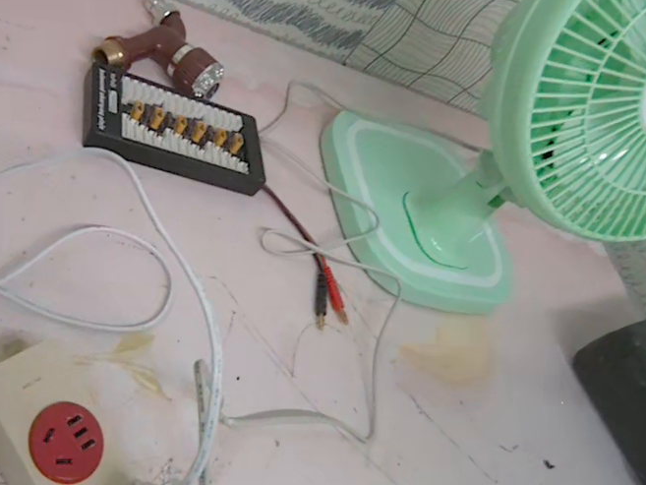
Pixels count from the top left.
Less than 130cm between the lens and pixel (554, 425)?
Yes.
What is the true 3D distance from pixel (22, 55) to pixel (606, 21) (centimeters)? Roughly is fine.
About 38cm, straight-line.
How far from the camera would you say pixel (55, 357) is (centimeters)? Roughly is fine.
I'd say 32cm.
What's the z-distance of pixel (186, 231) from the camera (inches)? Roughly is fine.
The depth is 18in.
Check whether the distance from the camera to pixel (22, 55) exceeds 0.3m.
Yes.
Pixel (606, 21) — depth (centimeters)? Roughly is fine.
42cm.
